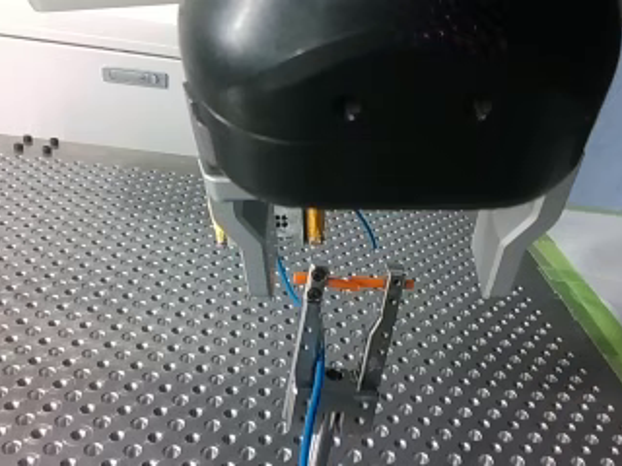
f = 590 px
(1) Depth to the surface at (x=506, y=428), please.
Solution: It's about 0.368 metres away.
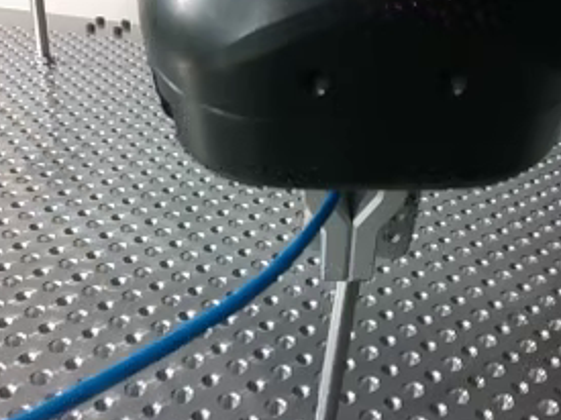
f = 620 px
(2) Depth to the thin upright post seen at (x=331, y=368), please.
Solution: It's about 0.213 metres away.
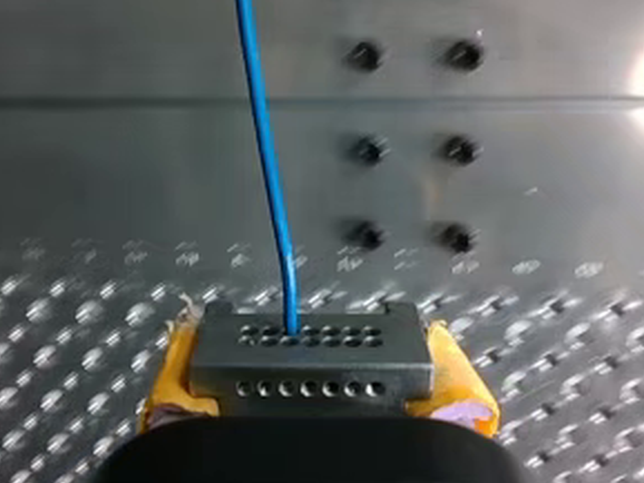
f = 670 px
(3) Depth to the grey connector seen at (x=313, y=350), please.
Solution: It's about 0.117 metres away.
